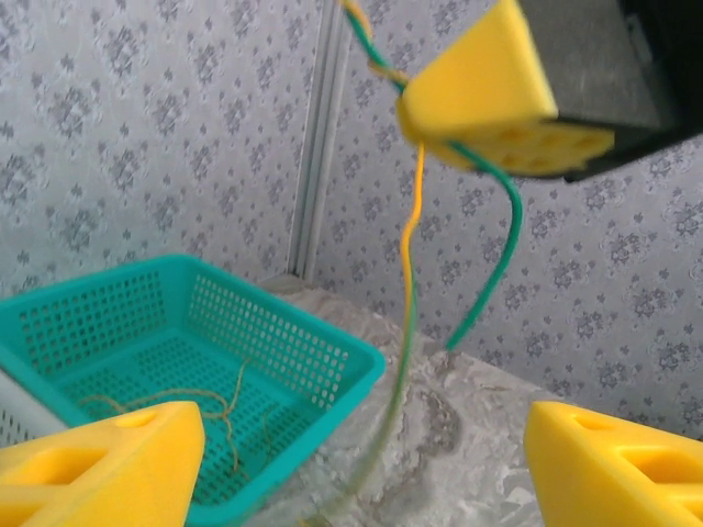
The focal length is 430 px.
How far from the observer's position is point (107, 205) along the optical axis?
19.87 inches

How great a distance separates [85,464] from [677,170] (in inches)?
27.28

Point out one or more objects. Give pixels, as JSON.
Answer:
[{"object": "tan strand", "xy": [225, 408]}, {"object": "yellow strand", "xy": [405, 253]}]

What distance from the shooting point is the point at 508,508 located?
0.445 metres

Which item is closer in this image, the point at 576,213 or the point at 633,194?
the point at 633,194

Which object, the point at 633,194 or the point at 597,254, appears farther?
the point at 597,254

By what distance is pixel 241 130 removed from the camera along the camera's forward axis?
2.123ft

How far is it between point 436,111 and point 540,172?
0.180 feet

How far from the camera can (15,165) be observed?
41.1 centimetres

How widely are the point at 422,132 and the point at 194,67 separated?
1.703 ft

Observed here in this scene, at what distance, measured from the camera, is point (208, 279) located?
0.581 meters

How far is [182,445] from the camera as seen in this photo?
8.5 centimetres

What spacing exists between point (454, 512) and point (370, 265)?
479 mm

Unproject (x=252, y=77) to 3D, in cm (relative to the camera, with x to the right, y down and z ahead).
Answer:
(-15.4, -27.5, 63.1)

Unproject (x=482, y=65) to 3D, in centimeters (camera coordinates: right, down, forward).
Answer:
(3.4, -5.3, 11.5)

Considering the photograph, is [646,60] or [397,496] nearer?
[646,60]

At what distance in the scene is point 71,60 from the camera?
1.382ft

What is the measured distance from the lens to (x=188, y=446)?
0.289 ft
